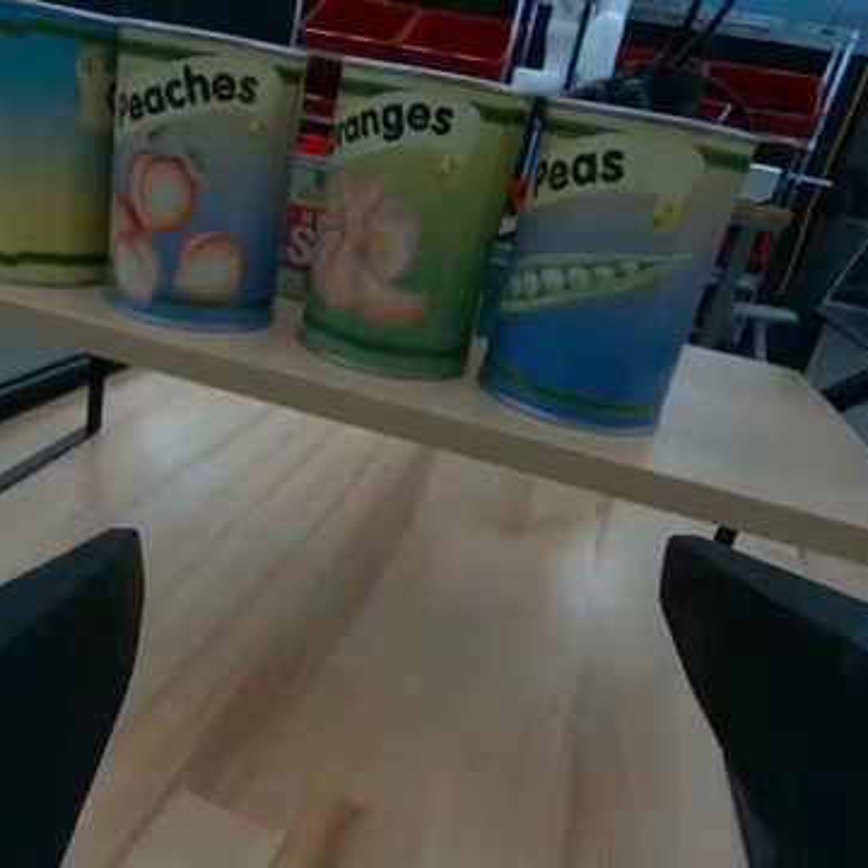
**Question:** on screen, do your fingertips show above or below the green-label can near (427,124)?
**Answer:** In the photo, the fingertips are below the green-label can near (427,124).

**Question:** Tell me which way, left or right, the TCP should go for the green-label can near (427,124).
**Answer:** Right, as far as I can tell.

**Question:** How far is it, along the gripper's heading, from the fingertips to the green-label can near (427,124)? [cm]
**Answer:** Approximately 16.4cm.

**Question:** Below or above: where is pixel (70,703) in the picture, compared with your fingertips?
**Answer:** In the picture, pixel (70,703) is below the fingertips.

